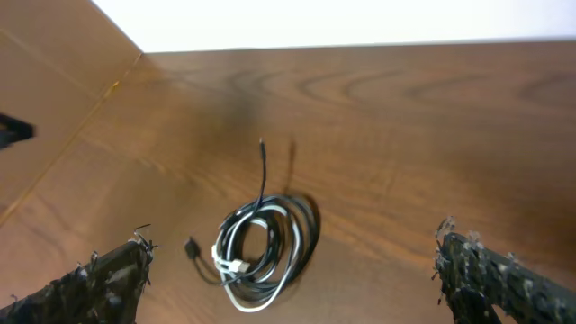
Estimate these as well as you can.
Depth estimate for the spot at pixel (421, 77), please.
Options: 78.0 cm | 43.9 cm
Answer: 43.9 cm
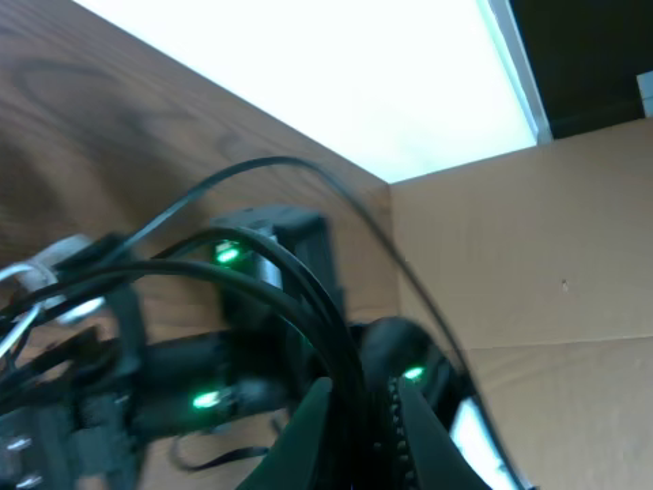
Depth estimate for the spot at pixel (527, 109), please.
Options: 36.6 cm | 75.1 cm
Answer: 75.1 cm
